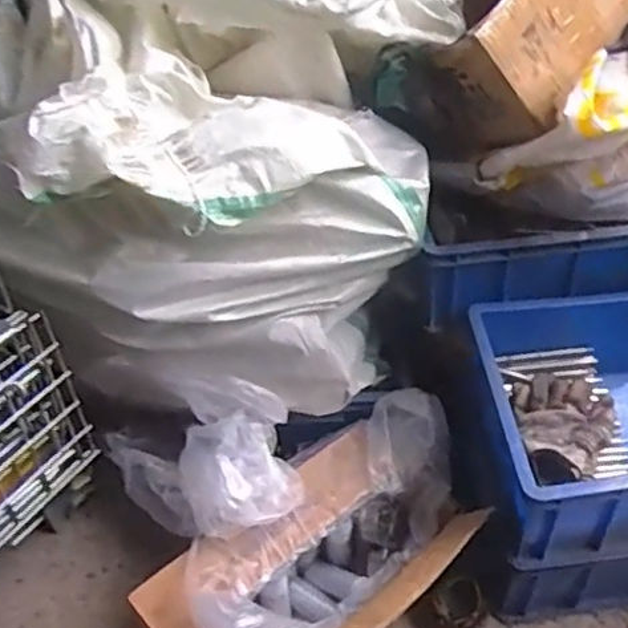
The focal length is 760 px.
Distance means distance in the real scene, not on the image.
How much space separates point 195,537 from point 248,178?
1.429 feet

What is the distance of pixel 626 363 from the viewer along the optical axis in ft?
3.35

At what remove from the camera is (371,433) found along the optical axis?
1.01 metres

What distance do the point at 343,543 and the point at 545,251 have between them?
0.44 m

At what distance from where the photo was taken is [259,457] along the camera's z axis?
911 mm

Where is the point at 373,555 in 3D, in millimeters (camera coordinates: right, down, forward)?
(74, 293, 930)

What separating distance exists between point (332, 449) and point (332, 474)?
0.03m

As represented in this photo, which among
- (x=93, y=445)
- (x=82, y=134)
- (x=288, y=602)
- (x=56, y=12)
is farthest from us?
(x=93, y=445)

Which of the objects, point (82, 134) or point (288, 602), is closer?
point (82, 134)

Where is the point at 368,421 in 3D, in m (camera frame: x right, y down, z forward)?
(0.074, 0.144, 1.020)

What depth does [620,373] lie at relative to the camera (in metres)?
1.02

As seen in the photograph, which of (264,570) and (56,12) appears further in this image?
(264,570)

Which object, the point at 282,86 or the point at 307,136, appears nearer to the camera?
the point at 307,136

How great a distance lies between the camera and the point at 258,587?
2.886 ft

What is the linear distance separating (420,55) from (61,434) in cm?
61.5

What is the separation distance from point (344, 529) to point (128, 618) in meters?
0.31

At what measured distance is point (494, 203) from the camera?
0.99m

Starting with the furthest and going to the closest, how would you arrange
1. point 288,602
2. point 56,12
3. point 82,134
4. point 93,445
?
point 93,445
point 288,602
point 56,12
point 82,134

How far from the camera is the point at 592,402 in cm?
94.3

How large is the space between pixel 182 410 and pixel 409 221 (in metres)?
0.46

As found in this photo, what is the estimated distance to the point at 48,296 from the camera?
2.948ft

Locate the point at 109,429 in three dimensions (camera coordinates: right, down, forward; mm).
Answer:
(-281, 160, 1101)

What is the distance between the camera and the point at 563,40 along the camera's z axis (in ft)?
2.75
